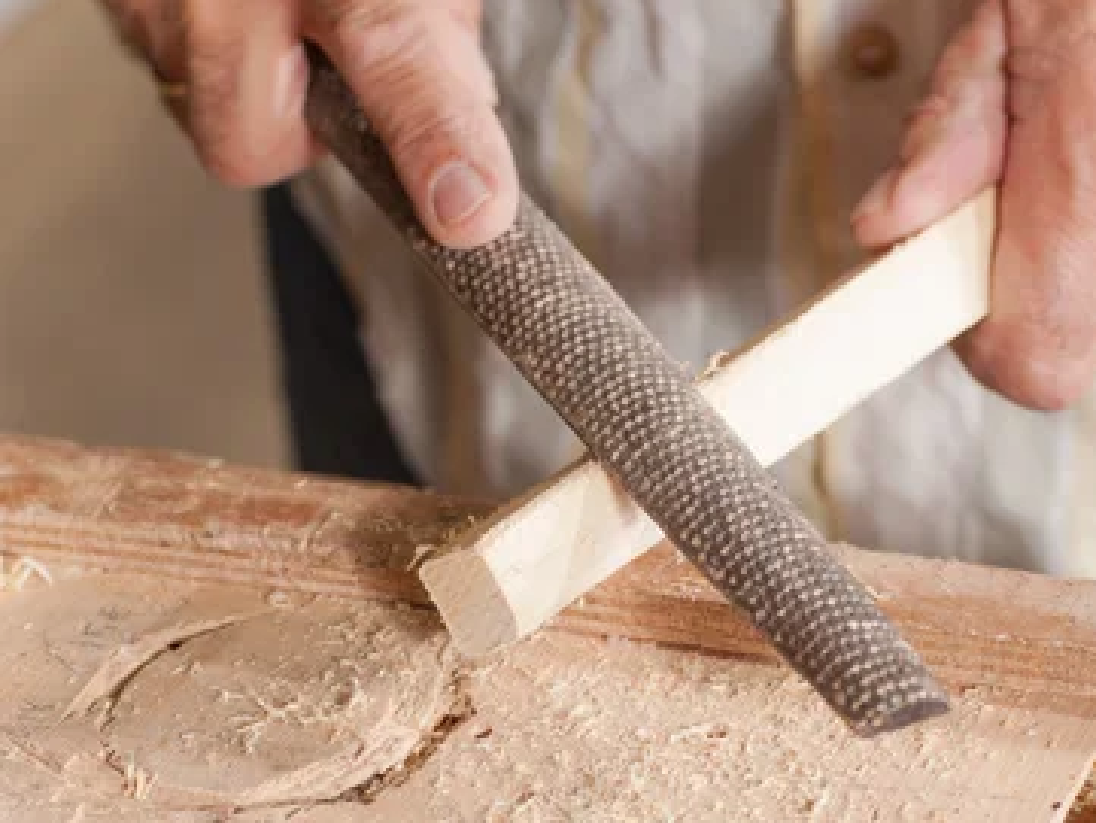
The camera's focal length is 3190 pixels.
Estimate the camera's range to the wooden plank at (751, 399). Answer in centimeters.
70
